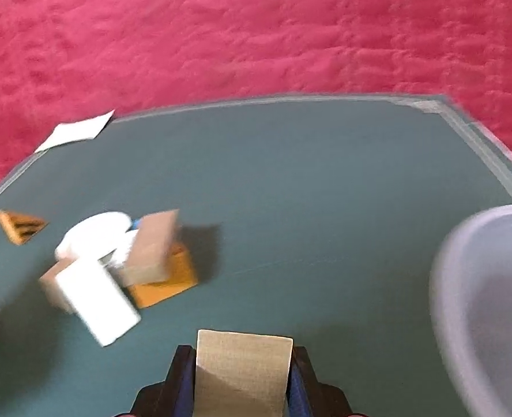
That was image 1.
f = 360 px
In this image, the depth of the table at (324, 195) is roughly 32.1 cm.
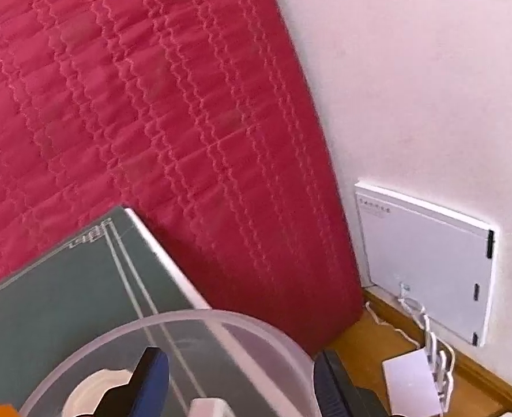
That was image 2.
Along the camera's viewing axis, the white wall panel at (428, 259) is 74.9 cm out.
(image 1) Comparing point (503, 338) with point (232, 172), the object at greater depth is point (232, 172).
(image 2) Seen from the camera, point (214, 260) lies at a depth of 78.2 cm.
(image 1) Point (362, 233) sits 27.0 cm from the camera.
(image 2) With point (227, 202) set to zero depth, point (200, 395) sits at -56.5 cm.
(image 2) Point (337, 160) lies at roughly 90.8 cm from the camera.
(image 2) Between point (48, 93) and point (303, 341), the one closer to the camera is point (48, 93).
